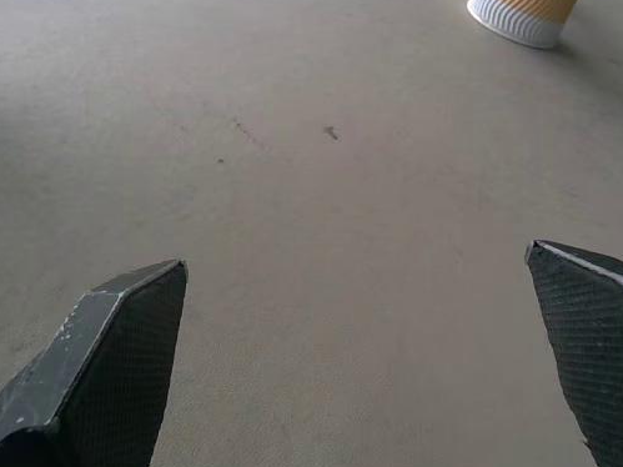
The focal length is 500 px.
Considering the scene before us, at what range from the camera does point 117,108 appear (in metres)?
0.180

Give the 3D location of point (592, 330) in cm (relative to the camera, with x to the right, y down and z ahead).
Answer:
(4.5, 1.6, 7.9)

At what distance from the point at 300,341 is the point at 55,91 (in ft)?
0.419

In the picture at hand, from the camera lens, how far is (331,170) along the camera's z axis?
0.609ft

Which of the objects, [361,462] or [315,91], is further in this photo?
[315,91]

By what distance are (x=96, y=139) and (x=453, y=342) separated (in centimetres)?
13.2

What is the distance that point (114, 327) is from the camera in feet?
0.225

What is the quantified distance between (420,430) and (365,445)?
0.016 m

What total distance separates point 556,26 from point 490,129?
159mm

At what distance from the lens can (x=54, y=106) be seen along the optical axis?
0.563ft

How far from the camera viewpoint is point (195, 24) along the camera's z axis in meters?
0.237

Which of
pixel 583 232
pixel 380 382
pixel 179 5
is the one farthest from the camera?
pixel 179 5

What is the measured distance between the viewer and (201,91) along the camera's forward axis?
0.656 feet

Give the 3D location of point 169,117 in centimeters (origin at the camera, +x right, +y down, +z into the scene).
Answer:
(-5.3, -4.3, 18.3)

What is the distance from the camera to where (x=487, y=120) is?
244 mm

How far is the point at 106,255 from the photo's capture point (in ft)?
0.444

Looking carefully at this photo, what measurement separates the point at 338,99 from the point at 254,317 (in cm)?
12.4

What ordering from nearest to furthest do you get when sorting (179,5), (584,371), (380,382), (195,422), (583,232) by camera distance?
(584,371)
(195,422)
(380,382)
(583,232)
(179,5)

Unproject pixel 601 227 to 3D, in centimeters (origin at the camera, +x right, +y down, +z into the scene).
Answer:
(12.1, -0.2, 20.4)

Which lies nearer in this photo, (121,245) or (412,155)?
(121,245)

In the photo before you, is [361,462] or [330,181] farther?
[330,181]

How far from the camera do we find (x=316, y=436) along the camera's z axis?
0.378ft
